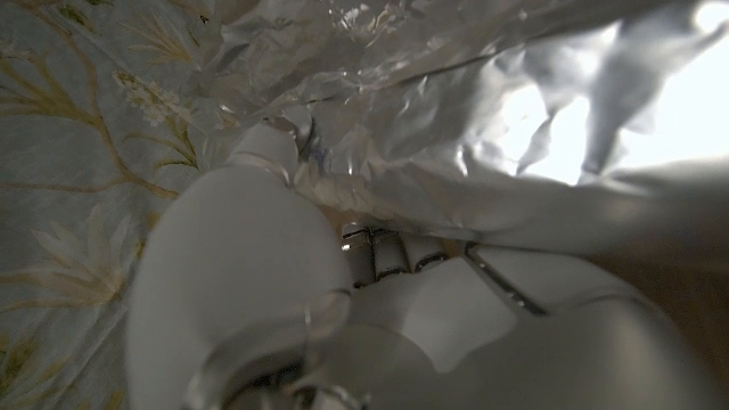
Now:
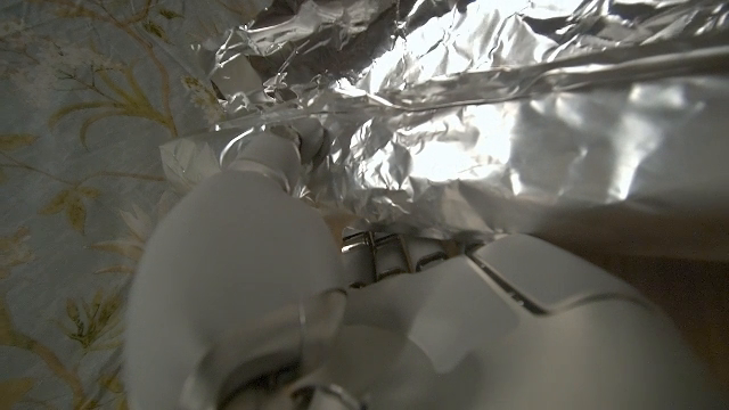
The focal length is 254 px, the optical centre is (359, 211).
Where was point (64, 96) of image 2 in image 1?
out of view
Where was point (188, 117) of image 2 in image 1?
[124, 118]
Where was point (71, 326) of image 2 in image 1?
out of view
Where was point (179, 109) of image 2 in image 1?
[111, 109]
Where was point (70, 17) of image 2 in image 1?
out of view
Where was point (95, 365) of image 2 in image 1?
out of view
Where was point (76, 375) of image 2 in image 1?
out of view
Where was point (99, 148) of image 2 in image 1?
out of view
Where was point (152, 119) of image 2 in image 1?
[75, 119]
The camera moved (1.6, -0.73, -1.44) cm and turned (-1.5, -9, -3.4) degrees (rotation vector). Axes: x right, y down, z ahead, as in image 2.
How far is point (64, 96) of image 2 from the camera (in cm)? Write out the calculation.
Same point in image 1: out of view, so can't triangulate
Depth ≈ 32.7 cm
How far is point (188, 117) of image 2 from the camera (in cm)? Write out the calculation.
Same point in image 1: (124, 118)
Lens distortion: small, but non-square pixels can throw off triangulation
Depth ≈ 42.2 cm
